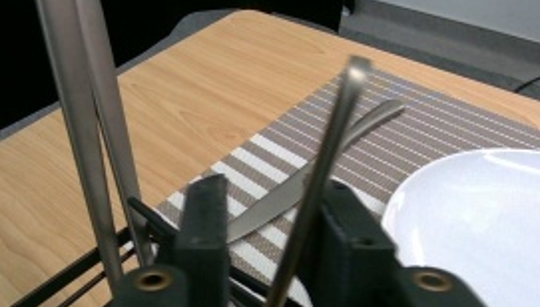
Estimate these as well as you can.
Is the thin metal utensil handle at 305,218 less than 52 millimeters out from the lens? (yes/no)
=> no
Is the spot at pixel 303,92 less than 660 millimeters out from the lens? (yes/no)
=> yes
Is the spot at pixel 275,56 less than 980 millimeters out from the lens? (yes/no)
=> yes
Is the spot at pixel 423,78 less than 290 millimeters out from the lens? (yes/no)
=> no
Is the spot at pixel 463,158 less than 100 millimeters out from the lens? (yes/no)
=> no
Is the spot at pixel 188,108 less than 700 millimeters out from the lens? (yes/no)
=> yes
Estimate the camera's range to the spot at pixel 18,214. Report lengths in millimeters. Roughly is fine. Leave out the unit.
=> 310
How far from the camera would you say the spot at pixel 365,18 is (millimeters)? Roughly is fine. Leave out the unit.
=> 1954
